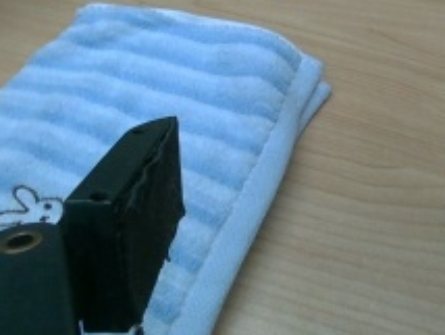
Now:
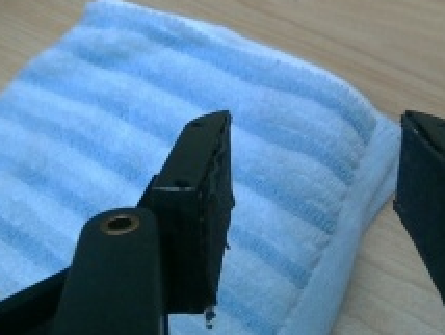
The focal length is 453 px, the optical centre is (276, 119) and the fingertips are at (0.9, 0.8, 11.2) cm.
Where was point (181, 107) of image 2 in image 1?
[160, 64]
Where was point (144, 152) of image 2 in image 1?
[135, 93]
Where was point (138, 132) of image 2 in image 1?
[129, 83]
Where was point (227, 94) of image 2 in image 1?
[192, 53]
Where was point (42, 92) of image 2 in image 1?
[50, 70]
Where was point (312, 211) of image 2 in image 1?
[262, 108]
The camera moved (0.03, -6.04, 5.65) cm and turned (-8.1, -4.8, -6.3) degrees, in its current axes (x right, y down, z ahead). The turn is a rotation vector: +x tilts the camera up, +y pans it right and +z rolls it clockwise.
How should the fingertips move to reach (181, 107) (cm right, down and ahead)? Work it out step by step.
Match in image 1: (160, 64)
Lens distortion: small
With the camera's turn undone = (160, 64) rotated by (8.1, 4.8, 6.3) degrees = (207, -12)
Shift in y = -12 − 107 = -119 px
Pixels from centre = -12 − 119 = -131 px
Depth = (focal length × move down − pixels from centre × move ahead) / shift = (453 × (-6.04) − (-131) × 5.65) / (-119) = (-2736.12 − (-740.15)) / (-119) = -1995.97 / (-119) = 16.8 cm
Right of the camera = (x − centre x) × depth / focal length = (181 − 276) × 16.8 / 453 = -3.5 cm
Down from the camera = (y − centre y) × depth / focal length = (107 − 119) × 16.8 / 453 = -0.4 cm
From the fingertips = (right, down, depth) − fingertips = (-3.5, -0.4, 16.8) − (0.9, 0.8, 11.2) = (-4.4, -1.2, 5.6) cm
If I closed now, would that point be between the fingertips? no
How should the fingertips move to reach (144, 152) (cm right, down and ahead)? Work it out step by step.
Match in image 1: (135, 93)
Lens distortion: small
With the camera's turn undone = (135, 93) rotated by (8.1, 4.8, 6.3) degrees = (180, 16)
Shift in y = 16 − 152 = -136 px
Pixels from centre = 16 − 119 = -103 px
Depth = (focal length × move down − pixels from centre × move ahead) / shift = (453 × (-6.04) − (-103) × 5.65) / (-136) = (-2736.12 − (-581.95)) / (-136) = -2154.17 / (-136) = 15.8 cm
Right of the camera = (x − centre x) × depth / focal length = (144 − 276) × 15.8 / 453 = -4.6 cm
Down from the camera = (y − centre y) × depth / focal length = (152 − 119) × 15.8 / 453 = 1.2 cm
From the fingertips = (right, down, depth) − fingertips = (-4.6, 1.2, 15.8) − (0.9, 0.8, 11.2) = (-5.5, 0.4, 4.6) cm
If I closed now, would that point be between the fingertips? no
